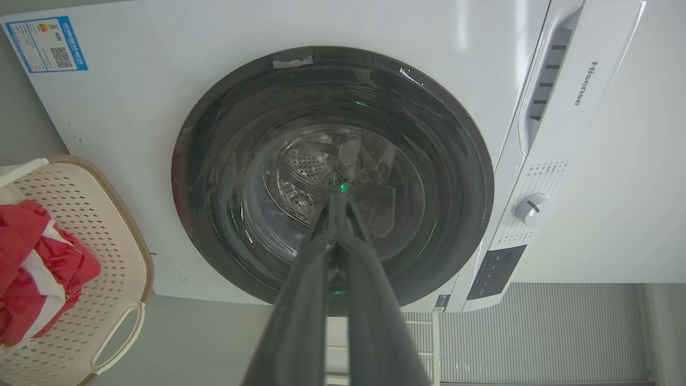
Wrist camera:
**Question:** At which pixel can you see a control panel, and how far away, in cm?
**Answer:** (x=528, y=182), 43 centimetres

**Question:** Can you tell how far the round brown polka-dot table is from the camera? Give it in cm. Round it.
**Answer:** This image doesn't seem to have a round brown polka-dot table in it.

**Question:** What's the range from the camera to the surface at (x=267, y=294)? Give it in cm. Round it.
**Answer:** The surface at (x=267, y=294) sits about 52 centimetres away.

